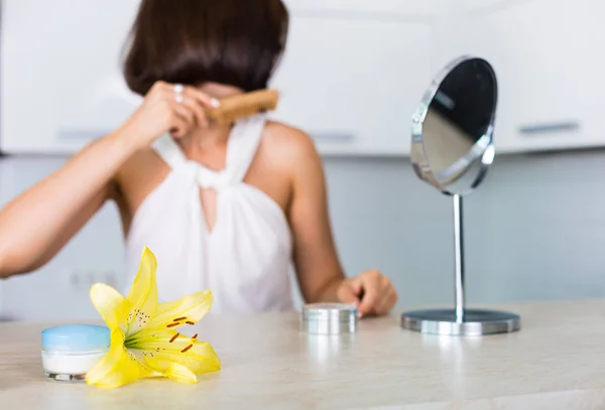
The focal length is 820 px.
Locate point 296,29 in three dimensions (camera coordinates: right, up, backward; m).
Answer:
(-0.02, 0.53, -2.46)

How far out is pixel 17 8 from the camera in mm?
2213

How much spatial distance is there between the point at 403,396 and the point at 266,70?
3.93 ft

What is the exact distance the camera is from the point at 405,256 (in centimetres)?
297

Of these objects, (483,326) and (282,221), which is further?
(282,221)

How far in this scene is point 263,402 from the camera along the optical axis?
2.14ft

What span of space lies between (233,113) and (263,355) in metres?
0.86

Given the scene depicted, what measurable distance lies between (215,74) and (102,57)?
708mm

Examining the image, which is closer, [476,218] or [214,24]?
[214,24]

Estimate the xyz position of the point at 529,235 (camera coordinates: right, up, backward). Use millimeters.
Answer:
(736, -98, -2641)

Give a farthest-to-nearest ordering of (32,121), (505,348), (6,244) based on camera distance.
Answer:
1. (32,121)
2. (6,244)
3. (505,348)

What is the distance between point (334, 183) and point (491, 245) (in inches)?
23.4

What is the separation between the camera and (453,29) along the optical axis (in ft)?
8.32

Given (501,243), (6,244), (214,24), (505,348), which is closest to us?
(505,348)

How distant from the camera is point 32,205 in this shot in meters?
1.41

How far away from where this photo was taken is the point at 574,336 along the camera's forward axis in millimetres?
1019

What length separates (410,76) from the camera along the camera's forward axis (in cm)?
255

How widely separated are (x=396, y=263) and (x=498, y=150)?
70 cm

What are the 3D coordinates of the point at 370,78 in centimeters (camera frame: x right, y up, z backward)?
(21, 40, -254)

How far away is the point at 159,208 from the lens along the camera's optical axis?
1.64 meters

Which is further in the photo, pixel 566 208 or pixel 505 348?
pixel 566 208

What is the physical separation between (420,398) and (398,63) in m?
1.97

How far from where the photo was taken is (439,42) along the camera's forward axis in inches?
100
